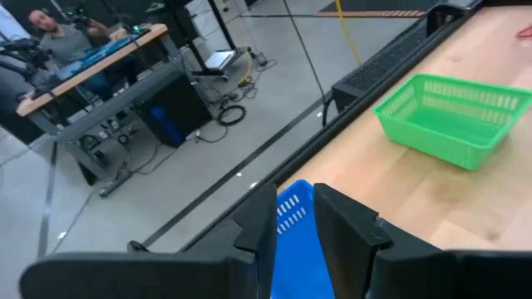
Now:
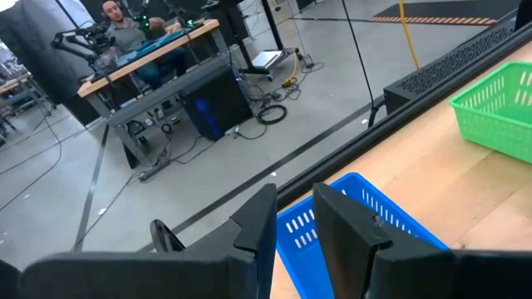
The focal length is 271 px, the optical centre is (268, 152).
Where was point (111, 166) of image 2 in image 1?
[66, 185]
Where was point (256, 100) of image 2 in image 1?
[214, 102]
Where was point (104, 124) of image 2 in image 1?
[51, 142]
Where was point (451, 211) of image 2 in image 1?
[381, 200]
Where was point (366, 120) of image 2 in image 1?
[320, 114]
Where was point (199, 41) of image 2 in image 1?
[149, 47]
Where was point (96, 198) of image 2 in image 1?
[53, 222]
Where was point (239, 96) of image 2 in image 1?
[196, 100]
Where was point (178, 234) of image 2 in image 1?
[150, 246]
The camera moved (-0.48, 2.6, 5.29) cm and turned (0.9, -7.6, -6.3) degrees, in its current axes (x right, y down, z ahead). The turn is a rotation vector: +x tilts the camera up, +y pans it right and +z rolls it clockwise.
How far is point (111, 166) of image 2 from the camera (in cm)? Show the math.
Same point in image 1: (66, 185)
Lens distortion: small
Without the rotation = (66, 185) rotated by (-0.9, 7.6, 6.3) degrees = (115, 168)
Parallax in x = 115 − 111 = 4 px, too small to triangulate
Depth ≈ 284.2 cm
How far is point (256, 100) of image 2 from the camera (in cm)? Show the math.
Same point in image 1: (214, 102)
Lens distortion: small
Without the rotation = (214, 102) rotated by (-0.9, 7.6, 6.3) degrees = (256, 104)
Parallax in y = 104 − 100 = 4 px, too small to triangulate
Depth ≈ 266.9 cm
